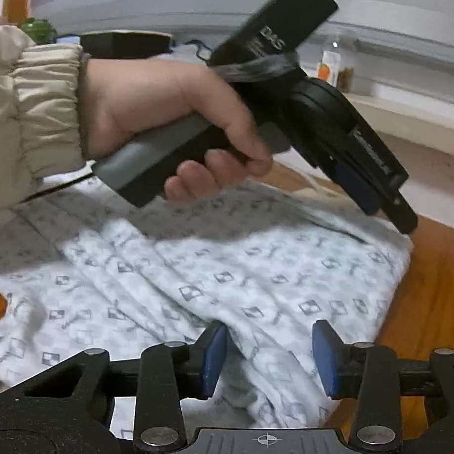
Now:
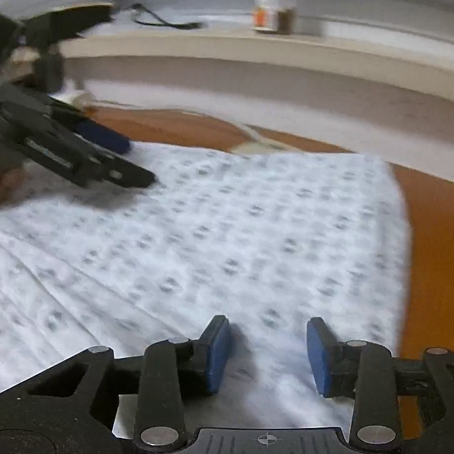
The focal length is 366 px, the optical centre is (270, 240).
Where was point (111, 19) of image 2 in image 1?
[171, 50]
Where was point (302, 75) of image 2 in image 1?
hidden
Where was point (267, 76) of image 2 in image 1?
hidden
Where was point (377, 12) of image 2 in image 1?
[423, 80]
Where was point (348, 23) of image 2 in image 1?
[396, 88]
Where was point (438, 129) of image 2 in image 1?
out of view
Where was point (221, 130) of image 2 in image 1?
[275, 171]
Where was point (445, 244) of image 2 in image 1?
out of view
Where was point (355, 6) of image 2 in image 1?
[404, 72]
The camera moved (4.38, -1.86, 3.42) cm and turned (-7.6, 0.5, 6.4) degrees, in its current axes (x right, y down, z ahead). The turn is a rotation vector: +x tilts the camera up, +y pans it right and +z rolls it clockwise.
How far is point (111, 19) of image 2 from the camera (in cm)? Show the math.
In image 1: (171, 50)
Lens distortion: too large to triangulate
Estimated depth ≈ 46.2 cm
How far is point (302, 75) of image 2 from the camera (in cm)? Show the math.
In image 1: hidden, so can't triangulate
Estimated depth ≈ 32.7 cm
